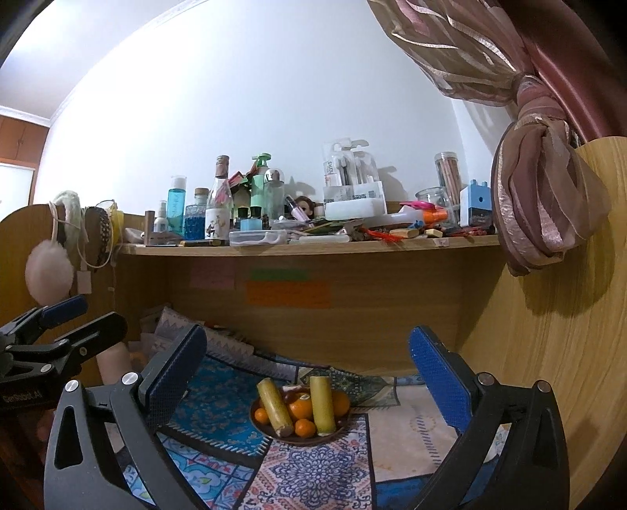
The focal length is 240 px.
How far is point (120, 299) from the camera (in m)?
0.440
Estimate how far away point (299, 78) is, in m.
0.552
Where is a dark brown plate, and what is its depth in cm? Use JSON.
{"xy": [266, 429], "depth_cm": 35.4}
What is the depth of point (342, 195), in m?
0.477
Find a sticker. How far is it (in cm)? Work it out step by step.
Location: (279, 294)
Endpoints: (246, 294), (330, 294)
Apparent size = 330 - 246 = 84 px
Physical size ≈ 20.9 cm
Distance from the camera = focal length × physical size / apparent size = 240 × 20.9 / 84 = 59.7 cm
